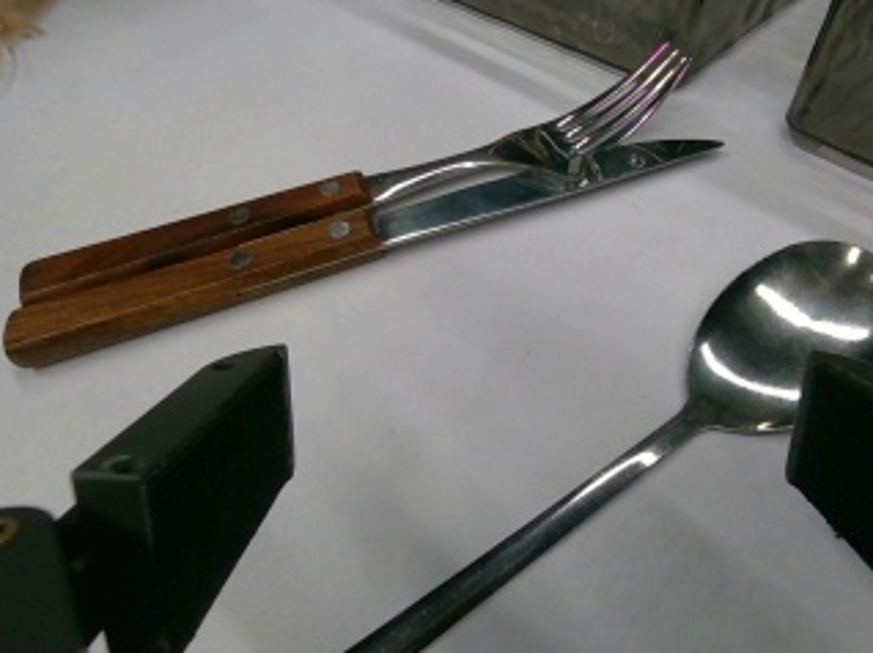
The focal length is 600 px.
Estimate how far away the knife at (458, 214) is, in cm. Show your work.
Actual span: about 20.2 cm
Edge pixels: (3, 341), (720, 142)
Apparent span = sqrt((720 - 3)^2 + (341 - 142)^2) = 744 px
Distance = focal length * actual span / apparent span = 600 * 20.2 / 744 = 16.3 cm
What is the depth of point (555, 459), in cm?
12.8
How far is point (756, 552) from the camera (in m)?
0.113
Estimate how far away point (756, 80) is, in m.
0.203
